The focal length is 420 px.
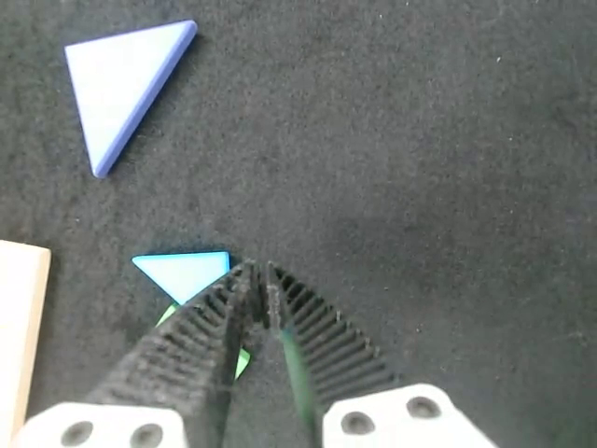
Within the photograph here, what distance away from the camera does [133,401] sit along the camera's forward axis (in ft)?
0.258

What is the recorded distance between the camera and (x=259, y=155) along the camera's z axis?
0.162 m

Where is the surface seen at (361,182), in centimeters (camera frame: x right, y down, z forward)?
(2.6, -1.4, 16.3)

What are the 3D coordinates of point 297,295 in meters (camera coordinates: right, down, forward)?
(0.001, 0.021, 0.117)

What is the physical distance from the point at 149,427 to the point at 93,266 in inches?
4.18

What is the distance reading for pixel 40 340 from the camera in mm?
162

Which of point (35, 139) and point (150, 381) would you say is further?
point (35, 139)

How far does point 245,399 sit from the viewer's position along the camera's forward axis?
6.50 inches

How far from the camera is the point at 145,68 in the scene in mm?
154

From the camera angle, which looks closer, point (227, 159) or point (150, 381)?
point (150, 381)

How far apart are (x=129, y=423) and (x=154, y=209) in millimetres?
102

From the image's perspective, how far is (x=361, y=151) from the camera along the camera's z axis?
0.535ft

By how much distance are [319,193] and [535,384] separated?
0.113 m

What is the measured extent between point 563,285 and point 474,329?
39mm

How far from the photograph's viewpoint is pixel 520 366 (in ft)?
0.546

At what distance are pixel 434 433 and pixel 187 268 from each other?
0.345ft

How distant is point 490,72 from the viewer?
16.4 centimetres

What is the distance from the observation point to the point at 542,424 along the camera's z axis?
0.167m

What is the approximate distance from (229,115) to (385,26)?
0.225 ft

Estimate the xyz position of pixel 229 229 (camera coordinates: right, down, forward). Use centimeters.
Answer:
(-2.5, 0.4, 16.2)

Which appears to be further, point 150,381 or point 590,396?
point 590,396
